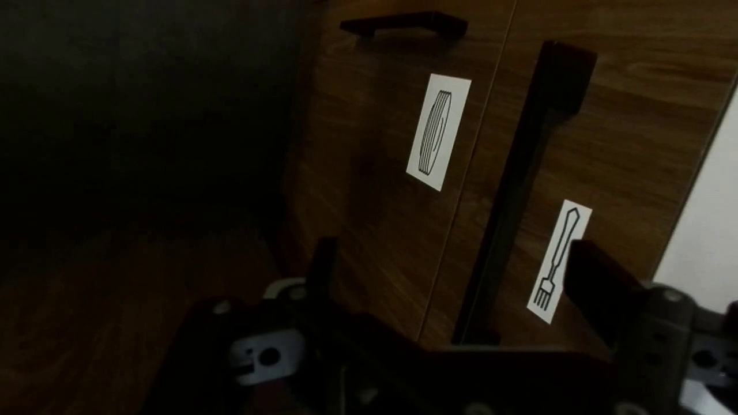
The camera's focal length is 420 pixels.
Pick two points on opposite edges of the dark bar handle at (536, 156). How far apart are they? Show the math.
Real span ~ 19.0 cm
Opposite edges: (482, 333), (571, 46)
Apparent span = sqrt((571 - 482)**2 + (333 - 46)**2) = 300 px
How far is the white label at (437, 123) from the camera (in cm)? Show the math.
Real span ~ 9.3 cm
Opposite edges: (422, 181), (451, 77)
Apparent span = sqrt((451 - 422)**2 + (181 - 77)**2) = 108 px
Distance from the camera = focal length * real span / apparent span = 420 * 9.3 / 108 = 36.2 cm
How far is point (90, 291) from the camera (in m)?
0.46
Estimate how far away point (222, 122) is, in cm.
84.6
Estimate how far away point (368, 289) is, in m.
0.47
